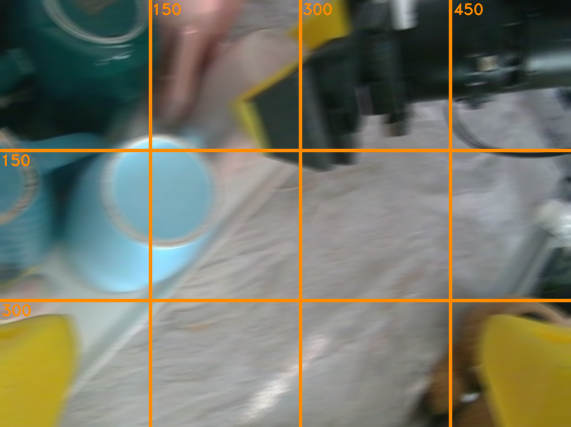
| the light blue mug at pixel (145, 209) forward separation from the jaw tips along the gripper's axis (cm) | 9.8 |
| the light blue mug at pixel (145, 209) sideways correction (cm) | left 6.1 |
